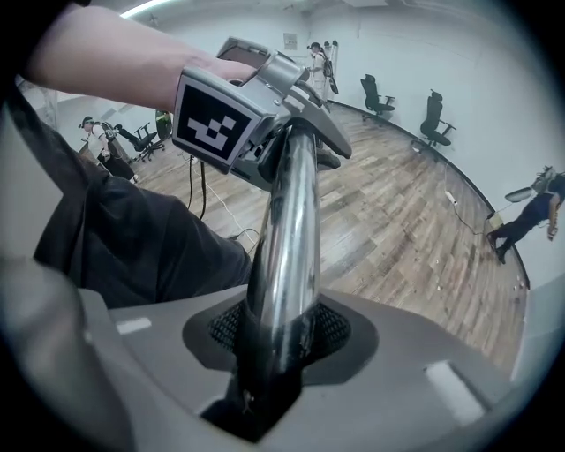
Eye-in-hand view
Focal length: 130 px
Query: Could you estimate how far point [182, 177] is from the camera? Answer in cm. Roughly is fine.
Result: around 146 cm
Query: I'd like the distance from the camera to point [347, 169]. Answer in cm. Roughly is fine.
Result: around 131 cm
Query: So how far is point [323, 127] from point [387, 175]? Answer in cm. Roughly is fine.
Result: around 168 cm
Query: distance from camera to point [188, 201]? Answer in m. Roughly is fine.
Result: around 1.21 m
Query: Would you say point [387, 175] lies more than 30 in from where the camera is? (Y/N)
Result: Y
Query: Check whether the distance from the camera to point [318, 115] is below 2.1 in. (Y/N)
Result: N
